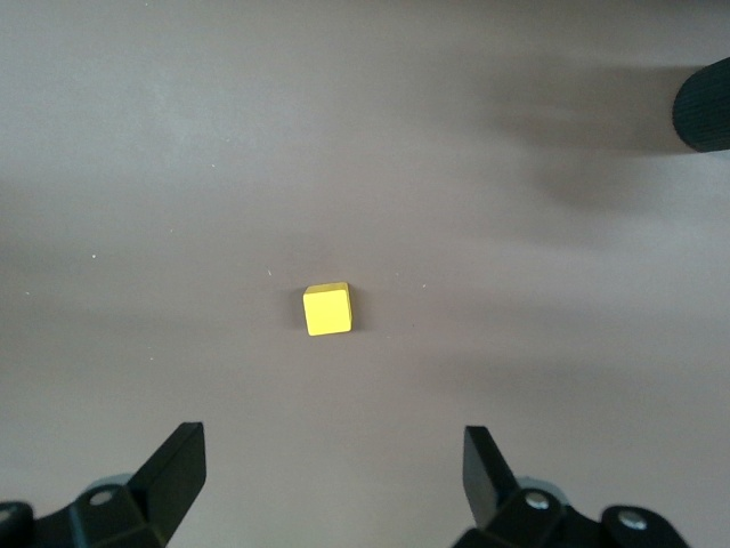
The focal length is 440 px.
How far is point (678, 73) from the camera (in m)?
0.493
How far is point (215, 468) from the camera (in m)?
0.597
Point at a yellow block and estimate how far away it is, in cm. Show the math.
Location: (327, 311)
Opposite edges: (304, 311), (351, 306)
Size in pixels = √((351 − 304)² + (311 − 306)²) = 47 px
Physical size ≈ 5.4 cm
Distance = focal length × physical size / size in pixels = 440 × 5.4 / 47 = 50.6 cm
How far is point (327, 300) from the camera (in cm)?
50.2
